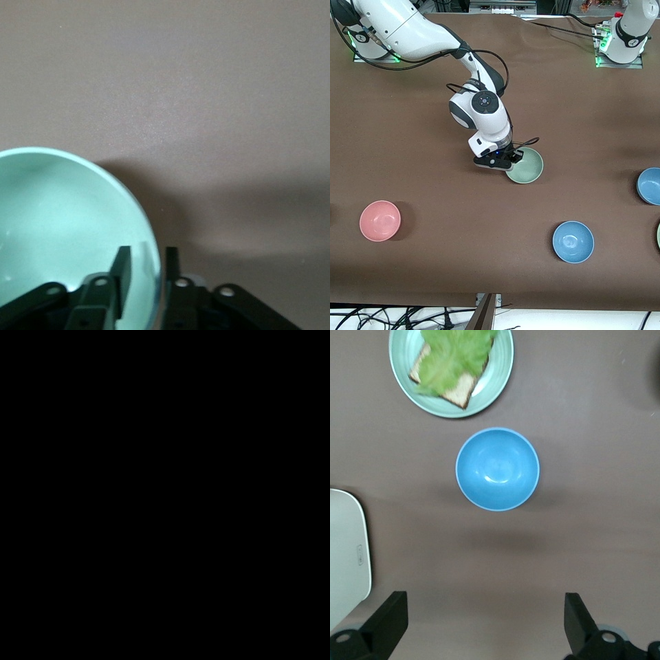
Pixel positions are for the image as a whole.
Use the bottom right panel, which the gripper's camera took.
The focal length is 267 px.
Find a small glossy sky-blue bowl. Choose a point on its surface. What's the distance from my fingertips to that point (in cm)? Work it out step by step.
Where the fingertips would meet: at (487, 598), depth ≈ 16.4 cm
Small glossy sky-blue bowl: at (497, 468), depth ≈ 47.0 cm
Ahead = object depth - fingertip depth = 47.0 - 16.4 = 30.6 cm
Right of the fingertips ≈ -0.1 cm
Down from the fingertips ≈ -11.4 cm
Distance = √(ahead² + right² + down²) = √(30.6² + (-0.1)² + (-11.4)²) = 32.7 cm
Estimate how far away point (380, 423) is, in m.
0.473
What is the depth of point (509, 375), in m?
0.447
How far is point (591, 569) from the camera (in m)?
0.511
